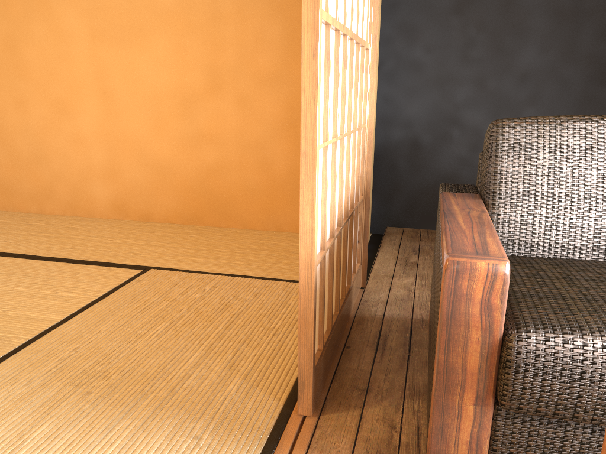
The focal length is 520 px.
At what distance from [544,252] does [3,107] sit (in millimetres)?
3410

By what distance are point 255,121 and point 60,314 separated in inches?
62.2

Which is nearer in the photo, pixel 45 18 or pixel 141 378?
pixel 141 378

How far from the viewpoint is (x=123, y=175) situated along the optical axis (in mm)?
3366

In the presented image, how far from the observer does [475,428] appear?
1.08m

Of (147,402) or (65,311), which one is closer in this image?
(147,402)

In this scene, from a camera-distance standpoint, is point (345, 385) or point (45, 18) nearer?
point (345, 385)

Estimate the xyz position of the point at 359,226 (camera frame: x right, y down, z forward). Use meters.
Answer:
(0.24, -0.05, 2.21)

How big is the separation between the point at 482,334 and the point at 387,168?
2.33 metres

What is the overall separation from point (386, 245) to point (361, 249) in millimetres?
735

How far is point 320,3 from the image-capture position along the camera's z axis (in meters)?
1.12

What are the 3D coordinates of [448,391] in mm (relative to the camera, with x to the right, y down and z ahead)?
(298, 316, 1073)

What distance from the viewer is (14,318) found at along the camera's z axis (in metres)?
1.96

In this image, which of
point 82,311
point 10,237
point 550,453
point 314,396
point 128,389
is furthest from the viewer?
point 10,237

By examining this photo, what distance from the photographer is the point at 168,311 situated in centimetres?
204

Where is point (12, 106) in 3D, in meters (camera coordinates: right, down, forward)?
(-1.90, -0.86, 3.43)

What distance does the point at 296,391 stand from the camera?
151 centimetres

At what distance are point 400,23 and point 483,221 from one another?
2114mm

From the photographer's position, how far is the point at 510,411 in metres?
1.03

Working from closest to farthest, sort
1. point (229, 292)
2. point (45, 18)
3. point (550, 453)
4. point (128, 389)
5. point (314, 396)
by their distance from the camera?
point (550, 453) < point (314, 396) < point (128, 389) < point (229, 292) < point (45, 18)

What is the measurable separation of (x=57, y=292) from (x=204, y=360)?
2.97ft

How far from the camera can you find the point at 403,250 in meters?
2.86

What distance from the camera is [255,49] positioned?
2958 mm
